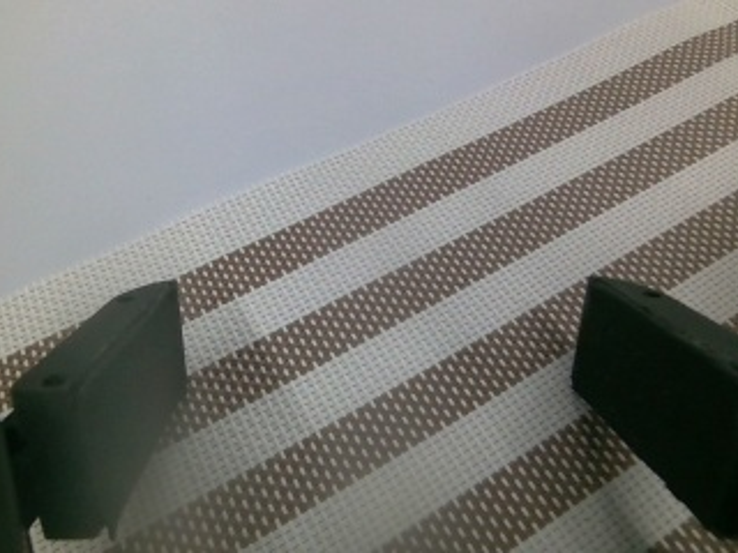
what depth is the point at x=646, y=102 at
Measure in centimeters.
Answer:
About 14.5 cm.
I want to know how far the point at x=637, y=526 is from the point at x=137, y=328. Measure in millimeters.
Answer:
About 92 mm.
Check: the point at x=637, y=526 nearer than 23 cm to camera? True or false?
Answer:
True.
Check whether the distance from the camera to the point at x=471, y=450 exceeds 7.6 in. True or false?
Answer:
False.
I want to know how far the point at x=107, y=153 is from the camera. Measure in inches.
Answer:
About 5.1 in.
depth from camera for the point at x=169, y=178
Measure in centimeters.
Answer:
About 12.7 cm.
